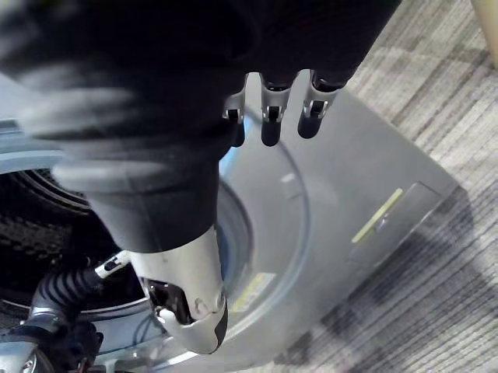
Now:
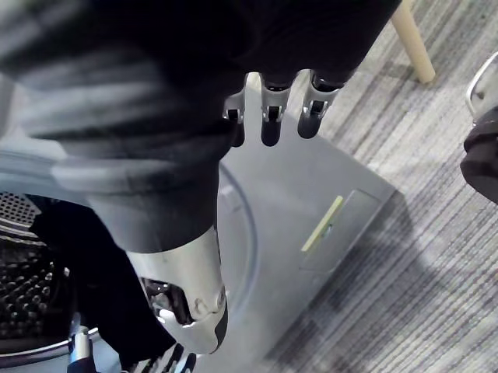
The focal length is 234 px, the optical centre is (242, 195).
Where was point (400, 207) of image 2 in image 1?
[461, 204]
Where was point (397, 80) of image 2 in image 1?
[468, 65]
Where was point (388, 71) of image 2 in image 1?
[458, 54]
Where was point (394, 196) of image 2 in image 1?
[456, 192]
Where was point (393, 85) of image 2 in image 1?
[463, 70]
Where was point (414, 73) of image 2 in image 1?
[488, 58]
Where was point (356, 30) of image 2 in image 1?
on the gripper
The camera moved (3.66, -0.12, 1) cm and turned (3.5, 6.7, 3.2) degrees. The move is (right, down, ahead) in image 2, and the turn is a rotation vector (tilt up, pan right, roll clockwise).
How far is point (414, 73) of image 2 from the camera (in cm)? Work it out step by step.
In image 1: (488, 58)
Lens distortion: too large to triangulate
Depth by eye: about 42.5 cm
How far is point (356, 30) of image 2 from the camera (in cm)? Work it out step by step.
In image 1: it moves with the camera, so can't triangulate
Depth by eye: about 6.1 cm
